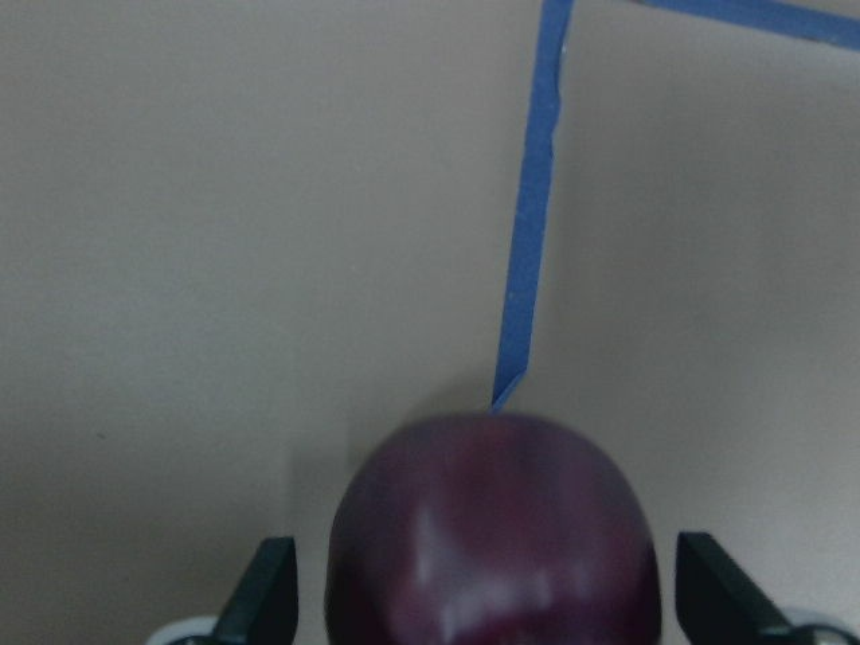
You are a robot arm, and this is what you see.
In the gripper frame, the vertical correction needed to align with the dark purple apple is 9 millimetres up.
